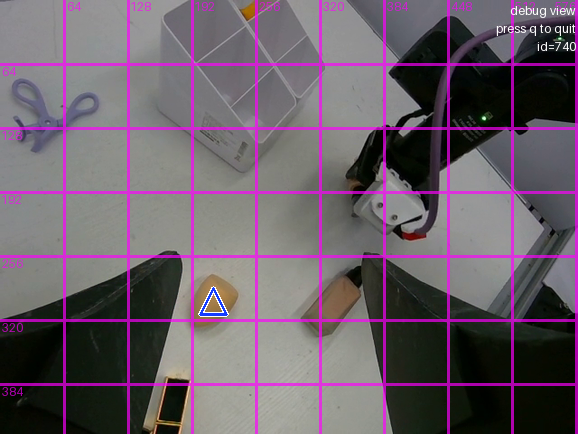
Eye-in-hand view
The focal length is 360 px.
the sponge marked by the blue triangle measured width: 4 cm
